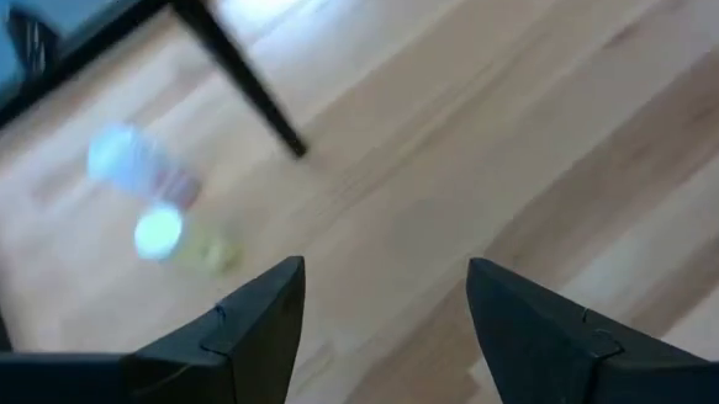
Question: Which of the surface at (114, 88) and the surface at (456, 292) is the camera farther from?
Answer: The surface at (114, 88)

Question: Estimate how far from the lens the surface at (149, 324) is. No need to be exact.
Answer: 251 mm

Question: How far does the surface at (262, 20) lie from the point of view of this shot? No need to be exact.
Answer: 318 mm

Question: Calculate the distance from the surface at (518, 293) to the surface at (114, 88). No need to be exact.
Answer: 357 mm

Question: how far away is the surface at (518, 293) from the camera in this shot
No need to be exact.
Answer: 82 mm

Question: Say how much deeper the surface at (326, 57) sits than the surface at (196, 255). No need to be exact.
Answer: 54 mm

